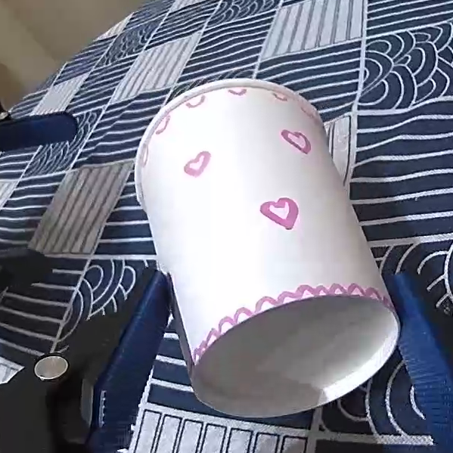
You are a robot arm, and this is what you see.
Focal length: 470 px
Q1. camera to the heart-print cup at (284, 318) distance pls
Give it in meters. Digits only.
A1. 0.095

Q2. Set the gripper width for the heart-print cup at (284, 318): how wide is it? Give it in meters. Digits only.
A2. 0.049

